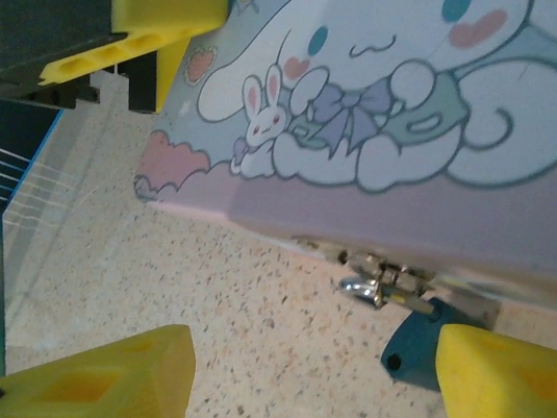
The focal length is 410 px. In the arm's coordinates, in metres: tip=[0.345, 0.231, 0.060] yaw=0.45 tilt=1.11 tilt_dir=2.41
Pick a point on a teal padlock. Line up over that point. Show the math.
Teal padlock: at (416, 350)
Going straight down, the gripper lands at: (382, 360)
Gap right in the picture: about 0.012 m
Gap up in the picture: about 0.001 m
Picture right, in the arm's axes = (cos(yaw), sin(yaw)) = (cos(0.45), sin(0.45)) = (0.900, 0.435)
Picture up, in the arm's axes = (-sin(yaw), cos(yaw)) = (-0.435, 0.900)
Move = gap right * picture right + gap up * picture up = 0.012 * (0.900, 0.435) + 0.001 * (-0.435, 0.900) = (0.010, 0.006) m
Goal = tip + move = (0.345, 0.231) + (0.010, 0.006) = (0.355, 0.237) m
Length of the move = sqrt(0.010^2 + 0.006^2) = 0.012 m
Lined up already (within 0.02 m)? 0.012 < 0.02, so yes
